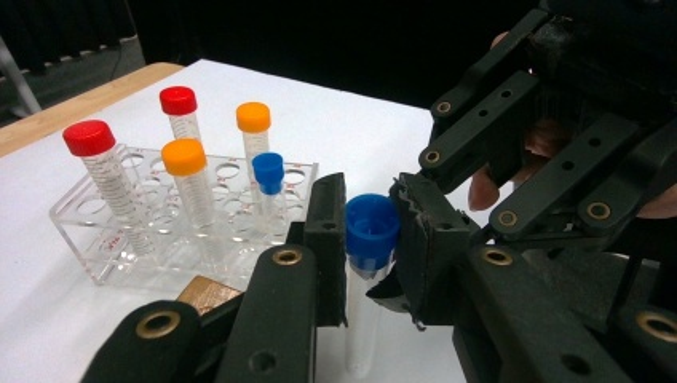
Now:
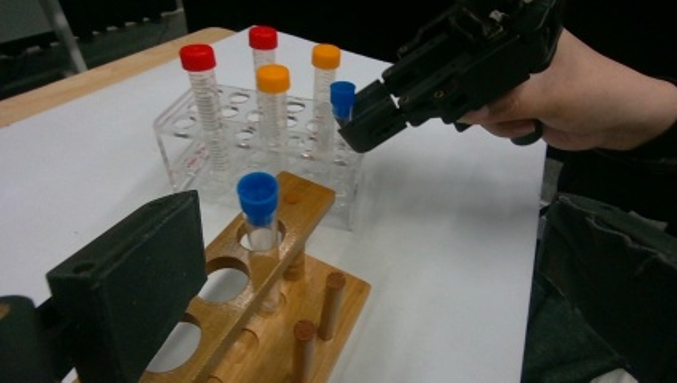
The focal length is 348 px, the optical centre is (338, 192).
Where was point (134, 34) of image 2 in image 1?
[91, 63]
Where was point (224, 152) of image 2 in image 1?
[144, 235]
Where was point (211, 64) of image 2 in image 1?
[107, 145]
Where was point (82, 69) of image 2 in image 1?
[32, 106]
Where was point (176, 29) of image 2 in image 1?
[136, 55]
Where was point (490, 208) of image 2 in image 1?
hidden
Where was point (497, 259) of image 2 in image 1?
hidden
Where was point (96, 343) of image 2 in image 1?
on the gripper
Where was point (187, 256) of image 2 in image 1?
on the gripper
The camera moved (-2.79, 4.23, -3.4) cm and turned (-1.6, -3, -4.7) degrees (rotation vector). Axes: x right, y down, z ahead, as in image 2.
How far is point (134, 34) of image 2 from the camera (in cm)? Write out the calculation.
In image 1: (91, 63)
Lens distortion: small
Corrected for the turn = (91, 63) rotated by (1.6, 3, 4.7) degrees = (126, 38)
Shift in x = 126 - 134 = -8 px, too small to triangulate
Estimated depth ~ 210.1 cm
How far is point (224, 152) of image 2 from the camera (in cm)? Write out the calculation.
In image 1: (144, 235)
Lens distortion: small
Corrected for the turn = (144, 235) rotated by (1.6, 3, 4.7) degrees = (165, 209)
Shift in x = 165 - 224 = -59 px
Pixels from centre = 165 - 338 = -173 px
Depth = (focal length * move right - pixels from centre * move ahead) / shift = (348 * (-2.79) - (-173) * (-3.4)) / (-59) = (-970.92 - 588.2) / (-59) = -1559.12 / (-59) = 26.4 cm
